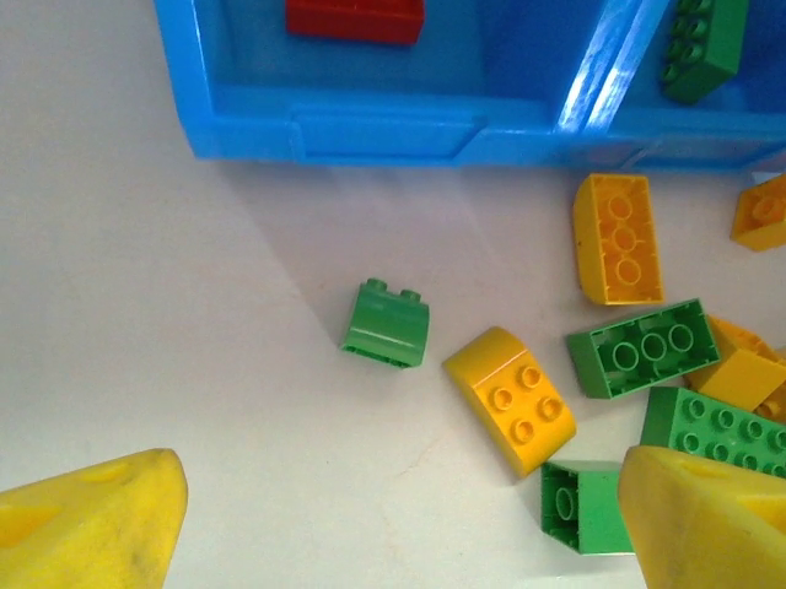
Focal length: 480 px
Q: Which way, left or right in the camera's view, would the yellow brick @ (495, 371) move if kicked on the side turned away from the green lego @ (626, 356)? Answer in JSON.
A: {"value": "right"}
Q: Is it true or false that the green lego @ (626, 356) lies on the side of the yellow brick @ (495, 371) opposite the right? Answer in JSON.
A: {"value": "false"}
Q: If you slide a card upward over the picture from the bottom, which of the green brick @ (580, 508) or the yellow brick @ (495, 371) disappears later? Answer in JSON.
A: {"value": "the yellow brick"}
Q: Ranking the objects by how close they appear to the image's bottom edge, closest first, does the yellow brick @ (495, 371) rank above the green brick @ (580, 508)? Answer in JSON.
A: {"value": "no"}
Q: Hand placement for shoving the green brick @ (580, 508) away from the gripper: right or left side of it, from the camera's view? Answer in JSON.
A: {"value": "left"}
